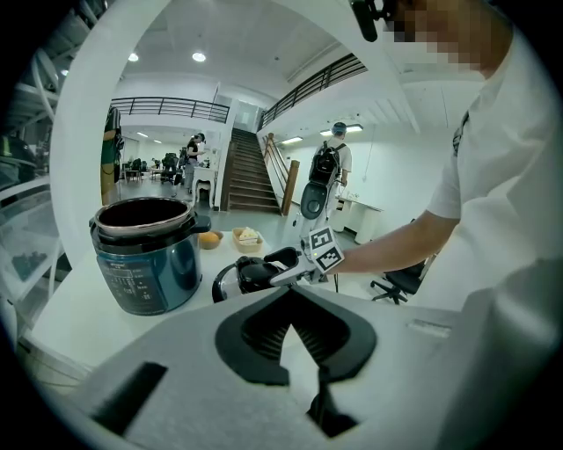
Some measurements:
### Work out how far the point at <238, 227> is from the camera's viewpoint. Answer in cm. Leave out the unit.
200.3

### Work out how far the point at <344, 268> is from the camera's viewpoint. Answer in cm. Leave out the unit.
33.3

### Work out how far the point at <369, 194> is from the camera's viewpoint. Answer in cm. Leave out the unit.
257.3

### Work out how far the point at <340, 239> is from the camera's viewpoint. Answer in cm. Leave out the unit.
245.3

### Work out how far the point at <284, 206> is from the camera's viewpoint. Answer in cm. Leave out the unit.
312.4

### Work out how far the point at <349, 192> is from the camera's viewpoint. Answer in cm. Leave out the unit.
297.4

